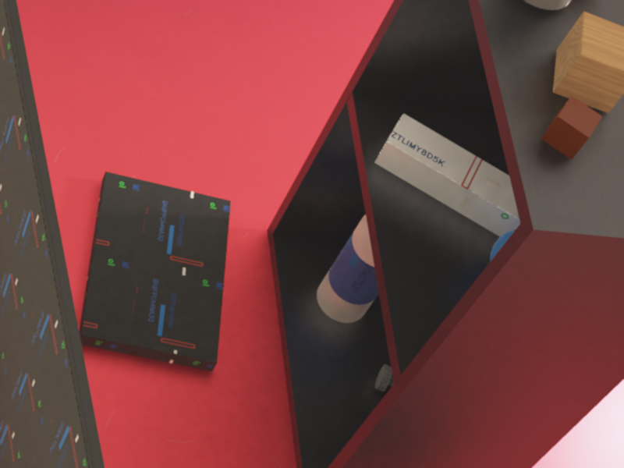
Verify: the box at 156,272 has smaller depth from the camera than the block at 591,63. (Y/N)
N.
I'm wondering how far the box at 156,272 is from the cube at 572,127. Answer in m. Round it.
~0.6 metres.
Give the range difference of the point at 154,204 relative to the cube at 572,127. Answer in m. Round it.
~0.5 metres.
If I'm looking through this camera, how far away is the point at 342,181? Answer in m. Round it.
~1.6 metres.
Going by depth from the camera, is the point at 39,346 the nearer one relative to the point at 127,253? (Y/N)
Y.
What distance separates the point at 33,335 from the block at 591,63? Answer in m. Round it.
~0.5 metres.
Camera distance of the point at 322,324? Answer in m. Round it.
~1.7 metres.
